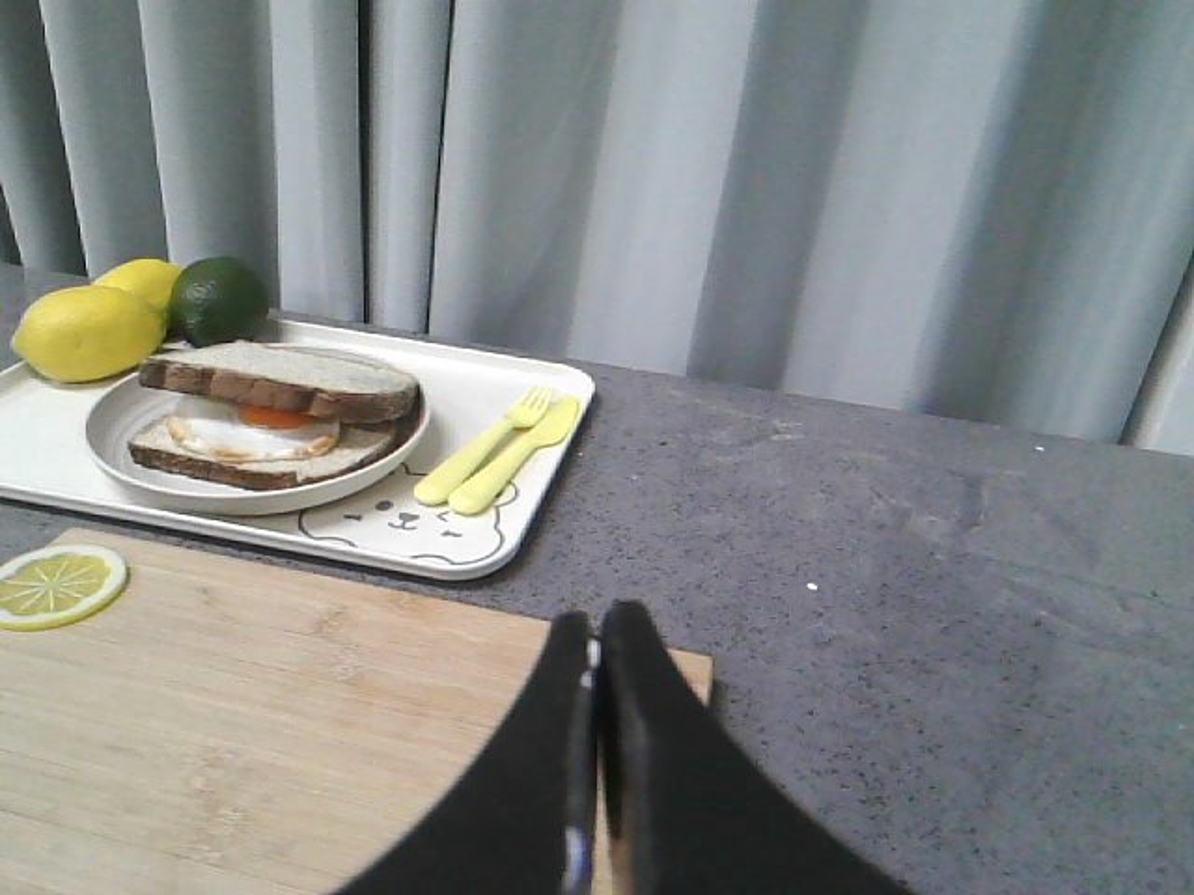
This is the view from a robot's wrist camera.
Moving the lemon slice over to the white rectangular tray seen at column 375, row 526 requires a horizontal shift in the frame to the right.
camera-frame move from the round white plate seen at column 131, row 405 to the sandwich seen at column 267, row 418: 9.4 cm right, 0.8 cm down and 2.8 cm back
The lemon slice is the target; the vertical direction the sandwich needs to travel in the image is down.
